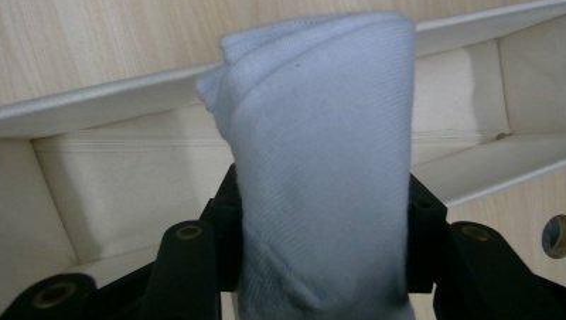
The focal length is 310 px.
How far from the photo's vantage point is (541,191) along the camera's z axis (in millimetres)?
320

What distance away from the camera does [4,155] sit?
184 mm

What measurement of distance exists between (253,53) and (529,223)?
1.233ft

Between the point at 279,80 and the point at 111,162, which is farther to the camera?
the point at 111,162

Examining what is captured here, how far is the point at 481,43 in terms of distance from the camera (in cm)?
28.2

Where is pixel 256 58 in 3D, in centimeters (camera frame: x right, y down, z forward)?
(-0.6, -2.5, 7.6)

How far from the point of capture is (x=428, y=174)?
250 mm

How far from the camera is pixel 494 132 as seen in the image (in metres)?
0.29

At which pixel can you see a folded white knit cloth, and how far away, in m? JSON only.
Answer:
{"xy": [321, 169], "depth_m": 0.074}

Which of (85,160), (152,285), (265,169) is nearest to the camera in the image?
(152,285)

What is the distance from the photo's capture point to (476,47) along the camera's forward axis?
11.05 inches

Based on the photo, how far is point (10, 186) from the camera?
0.18 meters

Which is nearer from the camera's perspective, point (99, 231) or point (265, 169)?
point (265, 169)

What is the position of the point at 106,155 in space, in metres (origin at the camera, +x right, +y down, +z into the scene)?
(-0.128, -0.004, 0.225)

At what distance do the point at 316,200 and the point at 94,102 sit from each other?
0.13 metres

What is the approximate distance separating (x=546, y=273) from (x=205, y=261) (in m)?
0.42

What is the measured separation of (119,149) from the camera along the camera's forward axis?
0.742 ft

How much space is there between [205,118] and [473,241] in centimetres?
20.6
